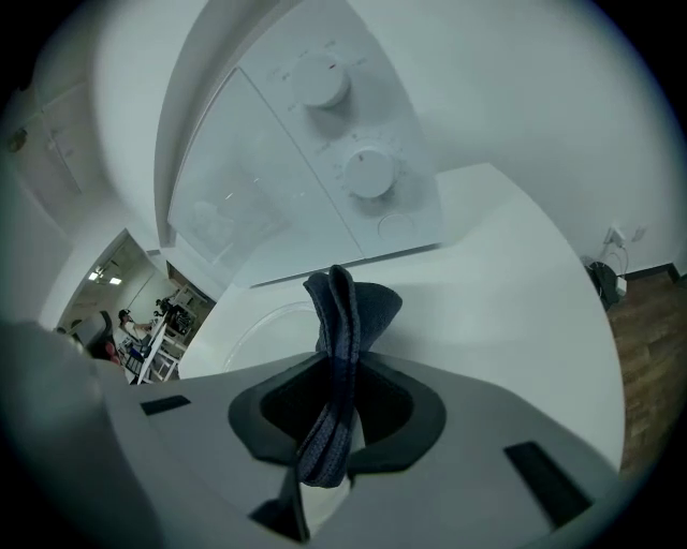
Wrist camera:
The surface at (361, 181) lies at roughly 12 centimeters from the camera.
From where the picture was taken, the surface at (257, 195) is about 17 centimeters away.
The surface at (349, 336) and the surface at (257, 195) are 18 centimeters apart.
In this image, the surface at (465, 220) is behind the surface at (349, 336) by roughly 9 centimeters.
